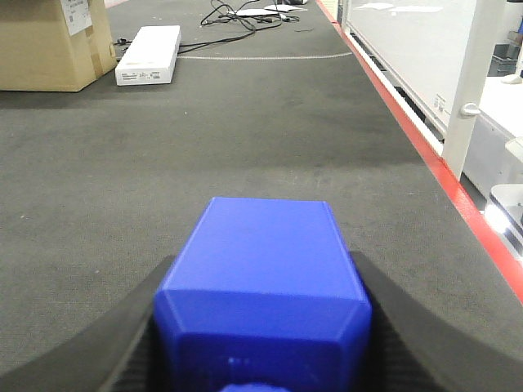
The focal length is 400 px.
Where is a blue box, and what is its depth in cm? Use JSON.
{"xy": [263, 306], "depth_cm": 8.3}
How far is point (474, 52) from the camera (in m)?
0.61
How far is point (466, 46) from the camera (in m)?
0.62
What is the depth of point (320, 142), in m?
0.76
